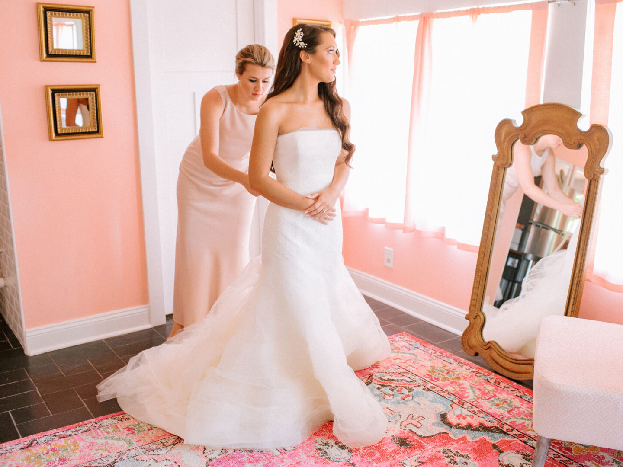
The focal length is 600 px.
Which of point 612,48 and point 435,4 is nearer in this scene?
point 612,48

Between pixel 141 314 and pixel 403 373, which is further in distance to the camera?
pixel 141 314

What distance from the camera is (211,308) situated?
3300mm

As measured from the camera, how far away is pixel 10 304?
3.77 meters

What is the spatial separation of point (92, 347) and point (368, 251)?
6.80ft

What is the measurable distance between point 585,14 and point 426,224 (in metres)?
1.57

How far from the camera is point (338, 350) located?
2.63 m

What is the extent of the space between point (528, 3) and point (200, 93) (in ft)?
6.93

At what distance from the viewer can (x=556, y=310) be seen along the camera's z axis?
298 centimetres

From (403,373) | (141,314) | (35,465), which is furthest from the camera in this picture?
(141,314)

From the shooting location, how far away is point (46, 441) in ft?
8.59

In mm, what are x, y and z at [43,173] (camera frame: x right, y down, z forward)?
(-1522, -342, 3415)

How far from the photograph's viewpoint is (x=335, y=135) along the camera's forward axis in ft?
8.56

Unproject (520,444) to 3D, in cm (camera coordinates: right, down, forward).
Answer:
(90, 91, 254)

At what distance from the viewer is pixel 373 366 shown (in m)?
3.31

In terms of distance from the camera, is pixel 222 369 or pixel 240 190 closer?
pixel 222 369

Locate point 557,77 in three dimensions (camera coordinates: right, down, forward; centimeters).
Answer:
(119, -76, 286)

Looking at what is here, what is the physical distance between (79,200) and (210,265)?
2.95 feet

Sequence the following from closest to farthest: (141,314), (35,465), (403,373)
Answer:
(35,465)
(403,373)
(141,314)

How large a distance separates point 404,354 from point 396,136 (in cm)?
151

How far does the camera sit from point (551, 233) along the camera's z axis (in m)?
2.98

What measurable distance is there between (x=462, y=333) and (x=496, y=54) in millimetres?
1680

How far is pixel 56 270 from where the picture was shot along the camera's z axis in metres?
3.56
